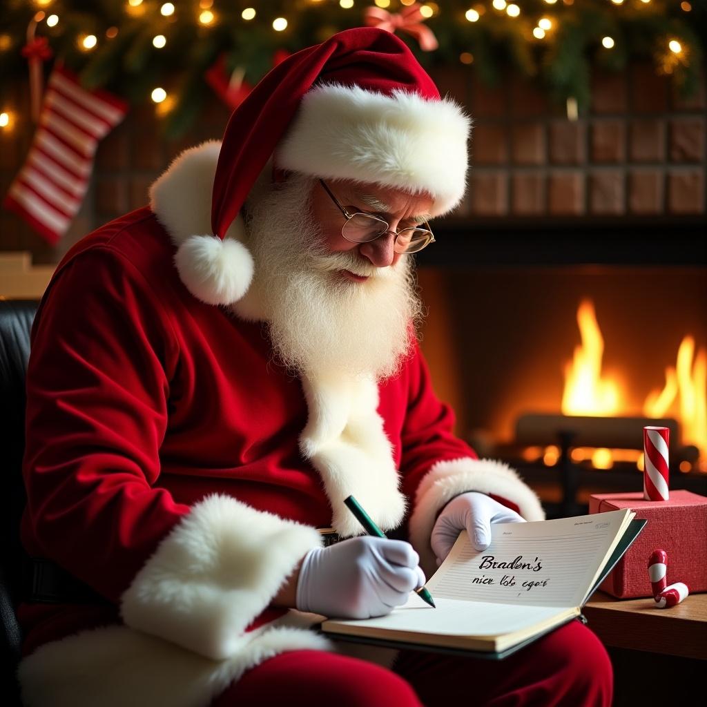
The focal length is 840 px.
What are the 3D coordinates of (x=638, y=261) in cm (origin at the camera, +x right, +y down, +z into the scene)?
(98, -32, 287)

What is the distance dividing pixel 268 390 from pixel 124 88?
2.07 m

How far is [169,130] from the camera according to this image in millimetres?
2906

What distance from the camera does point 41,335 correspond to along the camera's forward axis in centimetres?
116

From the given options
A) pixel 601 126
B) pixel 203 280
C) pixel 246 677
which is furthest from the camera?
pixel 601 126

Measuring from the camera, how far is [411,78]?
1.36 m

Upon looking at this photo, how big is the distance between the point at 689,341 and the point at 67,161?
2322 mm

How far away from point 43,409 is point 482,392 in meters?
2.34

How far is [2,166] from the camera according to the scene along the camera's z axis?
3.14m

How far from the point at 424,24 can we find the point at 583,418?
143cm

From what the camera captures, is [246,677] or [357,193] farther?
[357,193]

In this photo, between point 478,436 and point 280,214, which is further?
point 478,436

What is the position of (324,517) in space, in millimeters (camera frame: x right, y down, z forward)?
(-46, 258, 1318)

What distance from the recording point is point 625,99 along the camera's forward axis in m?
2.70

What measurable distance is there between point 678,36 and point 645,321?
0.98 metres

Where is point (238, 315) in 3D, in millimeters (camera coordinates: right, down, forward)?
(-178, -59, 1296)

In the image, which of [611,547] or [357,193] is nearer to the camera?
[611,547]

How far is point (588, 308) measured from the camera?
3.08 metres

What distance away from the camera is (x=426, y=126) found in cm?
133

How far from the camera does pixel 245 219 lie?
1388mm

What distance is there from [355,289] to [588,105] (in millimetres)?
1637

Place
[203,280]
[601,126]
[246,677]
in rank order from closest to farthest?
[246,677], [203,280], [601,126]

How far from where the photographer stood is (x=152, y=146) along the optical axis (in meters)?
3.04
